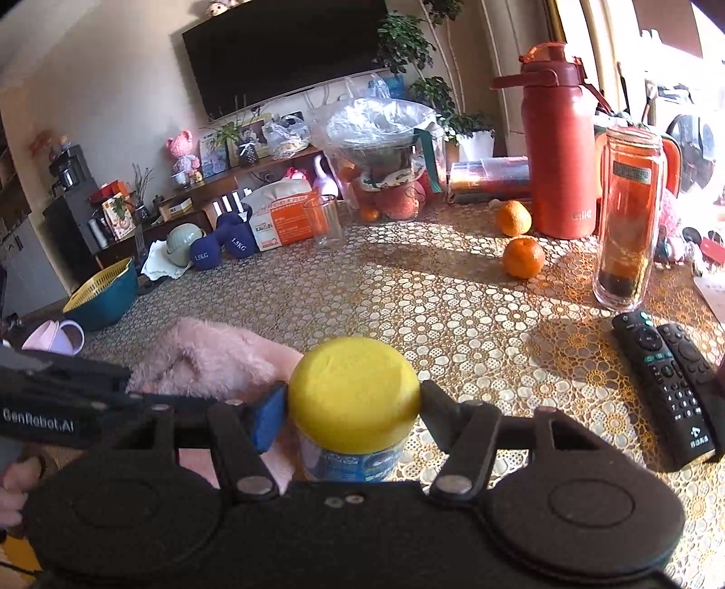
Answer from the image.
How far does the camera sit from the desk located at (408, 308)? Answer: About 36.6 cm.
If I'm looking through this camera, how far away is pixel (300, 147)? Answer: About 161.7 cm.
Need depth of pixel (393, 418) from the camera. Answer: About 12.1 cm.
